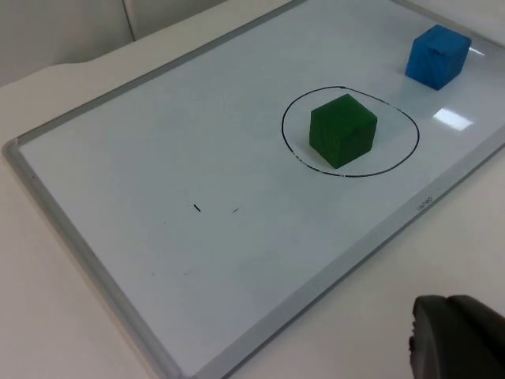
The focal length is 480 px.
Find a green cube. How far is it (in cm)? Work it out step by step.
Position in the image: (343, 130)
Edges: (310, 146), (374, 114)
Size in pixels = √((374 − 310)² + (146 − 114)²) = 72 px
Real size ≈ 7.6 cm
Distance from the camera = focal length × real size ÷ size in pixels = 480 × 7.6 ÷ 72 = 50.7 cm
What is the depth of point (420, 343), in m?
0.113
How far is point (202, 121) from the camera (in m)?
0.592
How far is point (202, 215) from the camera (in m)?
0.496
